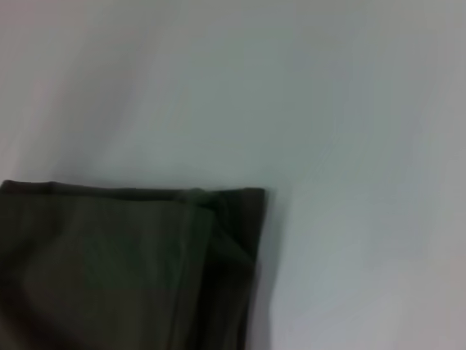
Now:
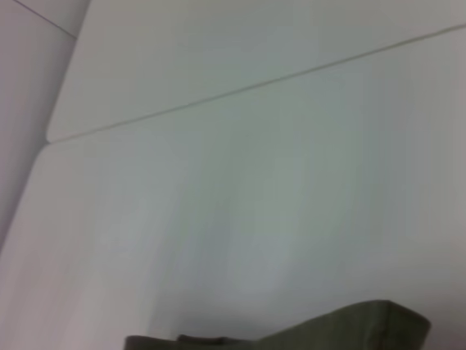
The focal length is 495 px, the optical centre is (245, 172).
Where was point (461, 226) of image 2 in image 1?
[276, 104]
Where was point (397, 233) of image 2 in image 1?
[234, 105]
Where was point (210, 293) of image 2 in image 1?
[89, 142]
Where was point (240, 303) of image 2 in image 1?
[112, 151]
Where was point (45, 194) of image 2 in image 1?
out of view
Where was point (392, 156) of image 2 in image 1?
[245, 46]
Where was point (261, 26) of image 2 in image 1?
out of view
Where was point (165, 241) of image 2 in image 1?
[58, 97]
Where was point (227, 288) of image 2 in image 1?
[103, 139]
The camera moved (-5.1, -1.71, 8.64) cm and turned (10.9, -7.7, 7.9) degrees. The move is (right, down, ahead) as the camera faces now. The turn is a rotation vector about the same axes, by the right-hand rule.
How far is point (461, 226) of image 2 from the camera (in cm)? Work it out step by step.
In image 1: (276, 104)
Lens distortion: small
Corrected for the turn = (276, 104) rotated by (-10.9, 7.7, -7.9) degrees = (340, 190)
Disparity in x = 340 - 461 = -121 px
Pixels from centre = 340 - 245 = 95 px
Depth = (focal length * move right - pixels from centre * move ahead) / disparity = (495 * (-5.1) - 95 * 8.64) / (-121) = (-2524.5 - 820.8) / (-121) = -3345.3 / (-121) = 27.6 cm
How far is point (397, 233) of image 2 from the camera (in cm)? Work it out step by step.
In image 1: (234, 105)
Lens distortion: small
Corrected for the turn = (234, 105) rotated by (-10.9, 7.7, -7.9) degrees = (298, 197)
Disparity in x = 298 - 397 = -99 px
Pixels from centre = 298 - 245 = 53 px
Depth = (focal length * move right - pixels from centre * move ahead) / disparity = (495 * (-5.1) - 53 * 8.64) / (-99) = (-2524.5 - 457.92) / (-99) = -2982.42 / (-99) = 30.1 cm
